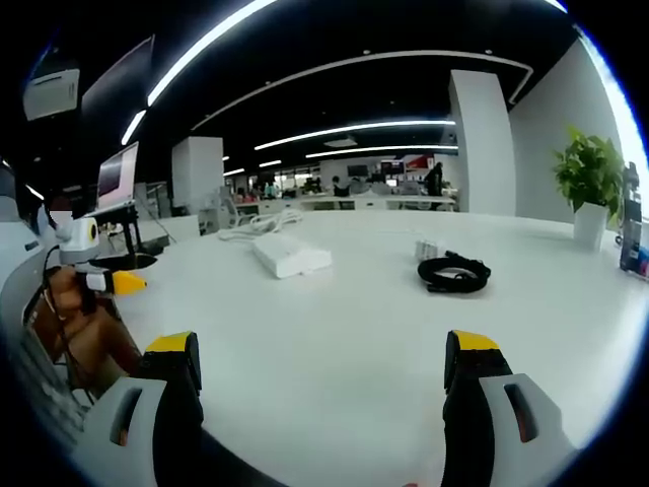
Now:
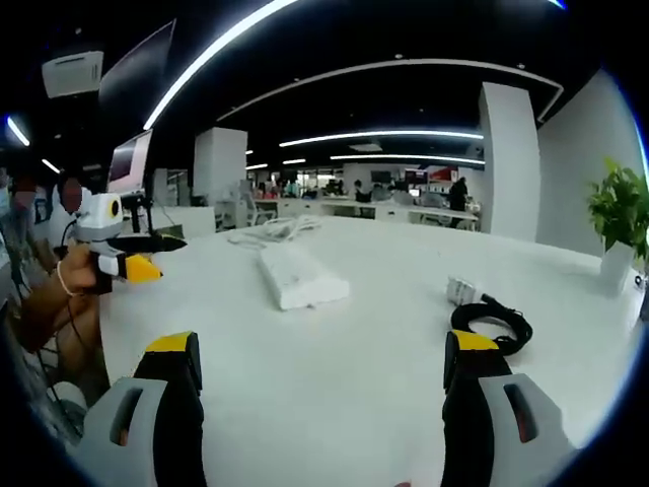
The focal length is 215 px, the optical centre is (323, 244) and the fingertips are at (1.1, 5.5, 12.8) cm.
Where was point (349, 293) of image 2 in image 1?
[332, 262]
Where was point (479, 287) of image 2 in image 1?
[441, 245]
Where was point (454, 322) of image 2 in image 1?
[421, 274]
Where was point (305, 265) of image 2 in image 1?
[294, 244]
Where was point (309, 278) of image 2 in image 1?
[299, 251]
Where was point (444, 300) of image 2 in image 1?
[415, 261]
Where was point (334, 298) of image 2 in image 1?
[321, 266]
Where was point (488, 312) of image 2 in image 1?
[451, 264]
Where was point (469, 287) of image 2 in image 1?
[432, 246]
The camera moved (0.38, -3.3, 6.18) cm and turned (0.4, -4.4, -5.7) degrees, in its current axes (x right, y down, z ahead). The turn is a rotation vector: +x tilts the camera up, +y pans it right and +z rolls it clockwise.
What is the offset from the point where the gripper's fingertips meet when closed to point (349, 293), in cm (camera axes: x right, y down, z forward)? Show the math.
Same point in image 1: (332, 262)
Lens distortion: small
Without the rotation = (332, 262) rotated by (-0.4, 4.4, 5.7) degrees = (347, 265)
Parallax in y = 265 − 293 = -28 px
Pixels from centre = 265 − 244 = 21 px
Depth = (focal length × move down − pixels from centre × move ahead) ÷ parallax = (215 × (-3.3) − 21 × 6.18) ÷ (-28) = (-709.5 − 129.78) ÷ (-28) = -839.28 ÷ (-28) = 30.0 cm
Right of the camera ≈ 3.7 cm
Down from the camera ≈ 7.0 cm
From the fingertips = (right, down, depth) − fingertips = (3.7, 7.0, 30.0) − (1.1, 5.5, 12.8) = (2.6, 1.5, 17.2) cm
Is that point where the fingertips would close? no
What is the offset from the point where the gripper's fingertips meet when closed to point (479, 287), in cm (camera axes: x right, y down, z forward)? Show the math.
Same point in image 1: (441, 245)
Lens distortion: too large to triangulate
Depth ≈ 22.2 cm
Right of the camera ≈ 20.3 cm
Down from the camera ≈ 5.6 cm
From the fingertips = (right, down, depth) − fingertips = (20.3, 5.6, 22.2) − (1.1, 5.5, 12.8) = (19.2, 0.1, 9.4) cm
Is that point where the fingertips would close? no
